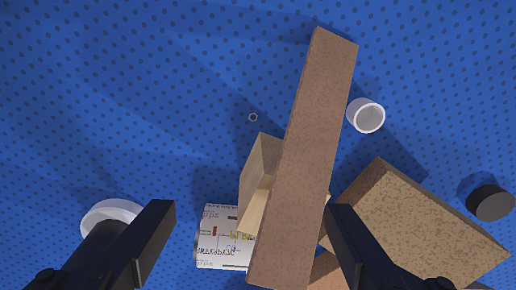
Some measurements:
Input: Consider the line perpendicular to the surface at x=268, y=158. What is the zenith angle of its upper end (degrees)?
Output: approximately 90 degrees
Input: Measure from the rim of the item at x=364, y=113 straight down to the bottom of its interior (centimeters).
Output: approximately 2.1 cm
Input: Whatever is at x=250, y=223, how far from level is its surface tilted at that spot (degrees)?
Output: approximately 0 degrees
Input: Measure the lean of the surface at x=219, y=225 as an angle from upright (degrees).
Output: approximately 29 degrees
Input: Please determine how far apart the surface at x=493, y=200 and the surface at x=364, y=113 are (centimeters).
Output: approximately 21.8 cm
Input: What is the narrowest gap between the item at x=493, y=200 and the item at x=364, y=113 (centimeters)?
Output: approximately 19.3 cm
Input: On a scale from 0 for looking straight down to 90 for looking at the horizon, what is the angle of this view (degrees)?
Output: approximately 25 degrees
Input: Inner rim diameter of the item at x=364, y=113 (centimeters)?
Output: approximately 2.8 cm
